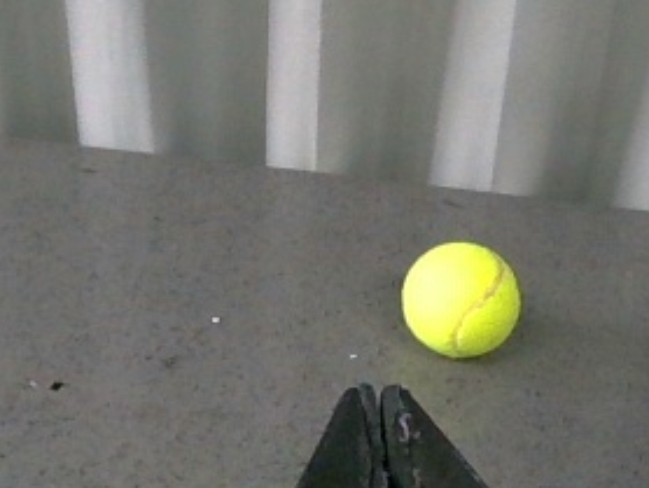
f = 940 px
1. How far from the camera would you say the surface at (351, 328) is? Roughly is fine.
57 centimeters.
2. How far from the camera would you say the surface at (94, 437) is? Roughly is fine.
48 centimeters.
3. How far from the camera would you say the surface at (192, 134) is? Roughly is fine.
75 centimeters.
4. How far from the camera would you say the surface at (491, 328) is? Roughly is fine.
53 centimeters.
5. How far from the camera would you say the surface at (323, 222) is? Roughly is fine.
68 centimeters.
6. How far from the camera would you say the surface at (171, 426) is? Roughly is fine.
49 centimeters.
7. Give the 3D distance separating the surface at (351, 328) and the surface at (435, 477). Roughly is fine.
49 centimeters.
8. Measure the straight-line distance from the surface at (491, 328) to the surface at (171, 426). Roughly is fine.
18 centimeters.
